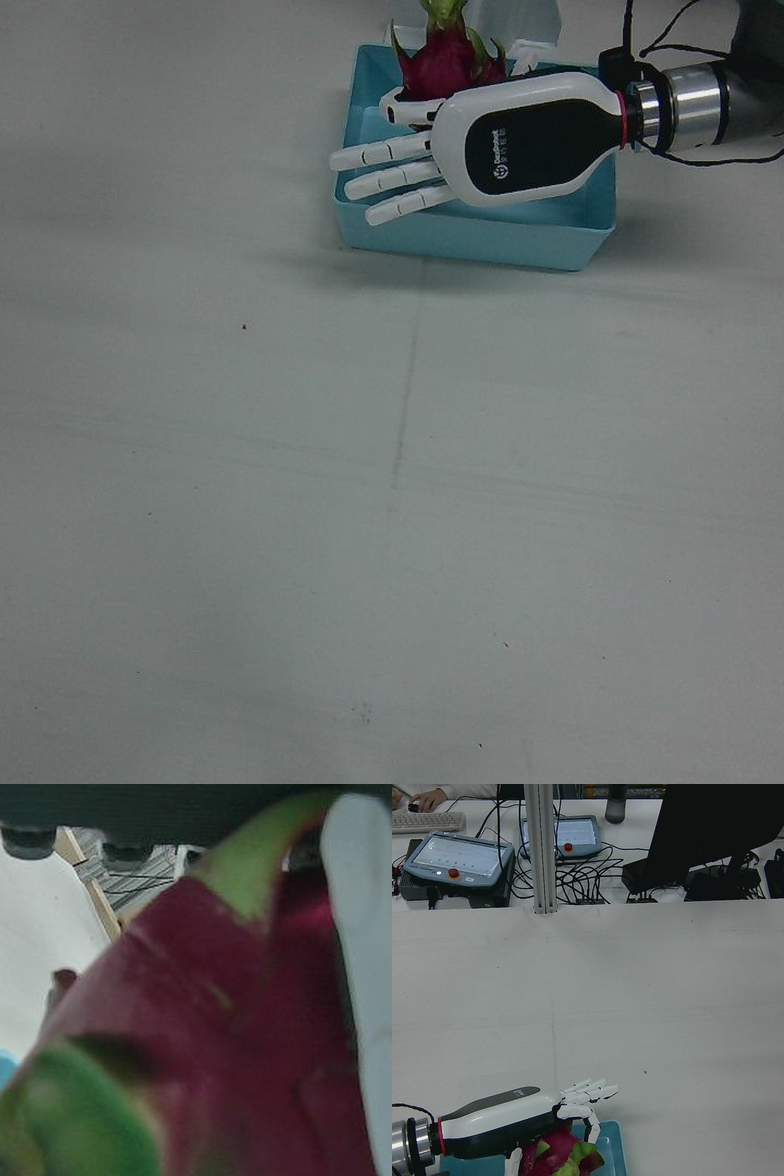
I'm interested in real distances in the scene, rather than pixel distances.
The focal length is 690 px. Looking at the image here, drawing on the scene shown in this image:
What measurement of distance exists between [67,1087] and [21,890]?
0.867 meters

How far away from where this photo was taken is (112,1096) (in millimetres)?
91

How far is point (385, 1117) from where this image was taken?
0.261ft

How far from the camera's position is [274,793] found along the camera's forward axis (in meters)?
0.096

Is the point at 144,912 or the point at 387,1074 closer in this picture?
the point at 387,1074

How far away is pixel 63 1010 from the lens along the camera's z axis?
10.3cm

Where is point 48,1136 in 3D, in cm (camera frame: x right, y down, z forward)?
(-2.1, 2.2, 9.6)

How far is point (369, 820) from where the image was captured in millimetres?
80

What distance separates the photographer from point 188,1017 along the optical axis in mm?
94

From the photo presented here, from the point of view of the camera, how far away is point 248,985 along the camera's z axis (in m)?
0.093

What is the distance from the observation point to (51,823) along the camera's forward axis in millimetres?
105

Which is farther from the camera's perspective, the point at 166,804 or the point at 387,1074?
the point at 166,804

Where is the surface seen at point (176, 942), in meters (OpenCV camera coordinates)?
(-0.003, -0.005, 0.096)

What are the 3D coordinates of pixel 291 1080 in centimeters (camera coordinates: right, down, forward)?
(1.3, 1.3, 9.2)

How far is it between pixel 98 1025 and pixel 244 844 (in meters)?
0.032

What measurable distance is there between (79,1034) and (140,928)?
0.70 inches

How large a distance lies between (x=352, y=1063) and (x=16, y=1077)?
49 millimetres

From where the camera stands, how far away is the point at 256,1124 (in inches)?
3.62
